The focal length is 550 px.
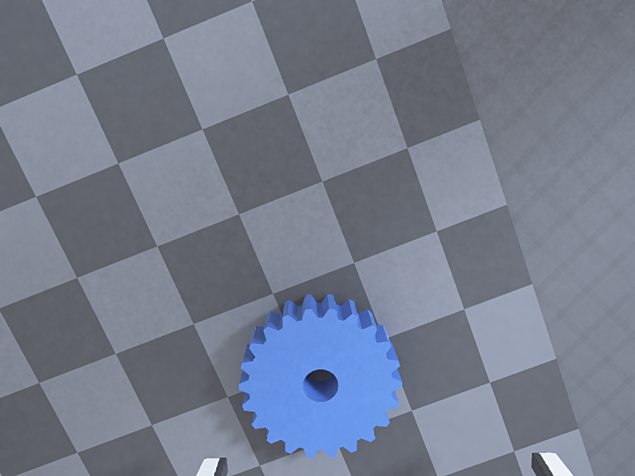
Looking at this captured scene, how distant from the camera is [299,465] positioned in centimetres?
18.5

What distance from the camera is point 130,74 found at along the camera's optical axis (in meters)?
0.157

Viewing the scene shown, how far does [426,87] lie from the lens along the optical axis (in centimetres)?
16.0

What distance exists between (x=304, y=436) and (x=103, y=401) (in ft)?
0.222

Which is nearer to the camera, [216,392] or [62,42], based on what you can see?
[62,42]

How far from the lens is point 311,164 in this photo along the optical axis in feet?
0.537

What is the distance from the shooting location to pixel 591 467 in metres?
0.188

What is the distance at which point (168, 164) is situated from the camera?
0.535ft

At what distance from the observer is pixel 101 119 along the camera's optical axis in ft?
0.525

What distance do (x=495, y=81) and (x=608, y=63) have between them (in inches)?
1.31

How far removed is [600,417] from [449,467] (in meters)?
0.053

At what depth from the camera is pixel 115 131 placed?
16.1 cm

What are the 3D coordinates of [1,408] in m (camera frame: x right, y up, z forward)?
(-0.104, -0.056, 0.179)

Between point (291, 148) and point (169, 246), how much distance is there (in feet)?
0.158

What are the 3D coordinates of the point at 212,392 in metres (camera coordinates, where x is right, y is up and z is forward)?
(-0.035, -0.051, 0.179)

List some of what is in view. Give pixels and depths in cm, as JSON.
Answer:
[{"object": "gear", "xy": [330, 399], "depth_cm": 16.5}]

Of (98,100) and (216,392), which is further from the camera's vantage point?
(216,392)
